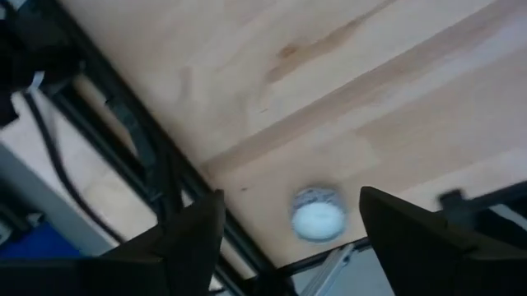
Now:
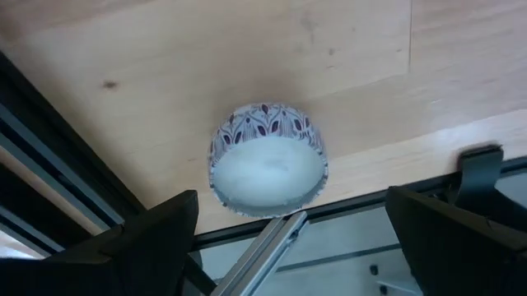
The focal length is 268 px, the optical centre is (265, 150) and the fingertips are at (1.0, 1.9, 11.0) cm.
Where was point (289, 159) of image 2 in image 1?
[326, 212]
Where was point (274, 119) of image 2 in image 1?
[315, 196]
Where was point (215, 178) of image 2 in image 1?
[294, 225]
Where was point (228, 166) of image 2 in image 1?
[298, 219]
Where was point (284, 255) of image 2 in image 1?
[342, 272]
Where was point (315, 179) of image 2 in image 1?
[340, 223]
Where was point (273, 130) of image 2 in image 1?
[315, 200]
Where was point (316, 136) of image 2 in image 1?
[336, 200]
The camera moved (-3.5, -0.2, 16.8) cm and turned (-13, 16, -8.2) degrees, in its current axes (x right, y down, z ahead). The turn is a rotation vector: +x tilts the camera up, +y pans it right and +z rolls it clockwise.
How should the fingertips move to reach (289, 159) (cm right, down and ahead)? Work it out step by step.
In image 1: (326, 212)
Lens distortion: small
With the camera's turn undone = (326, 212) rotated by (13, -16, 8.2) degrees = (245, 152)
Parallax in x = 245 − 289 = -44 px
Pixels from centre = 245 − 265 = -20 px
Depth = (focal length × move right − pixels from centre × move ahead) / parallax = (268 × (-3.5) − (-20) × 16.8) / (-44) = (-938 − (-336)) / (-44) = -602 / (-44) = 13.7 cm
Right of the camera = (x − centre x) × depth / focal length = (289 − 265) × 13.7 / 268 = 1.2 cm
Down from the camera = (y − centre y) × depth / focal length = (159 − 150) × 13.7 / 268 = 0.5 cm
From the fingertips = (right, down, depth) − fingertips = (1.2, 0.5, 13.7) − (1.0, 1.9, 11.0) = (0.2, -1.4, 2.7) cm
Would closing now pinch that exact spot? no
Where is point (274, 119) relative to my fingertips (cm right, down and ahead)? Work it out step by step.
In image 1: (315, 196)
Lens distortion: small
With the camera's turn undone = (315, 196) rotated by (13, -16, 8.2) degrees = (237, 136)
Parallax in x = 237 − 274 = -37 px
Pixels from centre = 237 − 265 = -28 px
Depth = (focal length × move right − pixels from centre × move ahead) / parallax = (268 × (-3.5) − (-28) × 16.8) / (-37) = (-938 − (-470.4)) / (-37) = -467.6 / (-37) = 12.6 cm
Right of the camera = (x − centre x) × depth / focal length = (274 − 265) × 12.6 / 268 = 0.4 cm
Down from the camera = (y − centre y) × depth / focal length = (119 − 150) × 12.6 / 268 = -1.5 cm
From the fingertips = (right, down, depth) − fingertips = (0.4, -1.5, 12.6) − (1.0, 1.9, 11.0) = (-0.6, -3.4, 1.6) cm
Would closing now pinch that exact spot? no
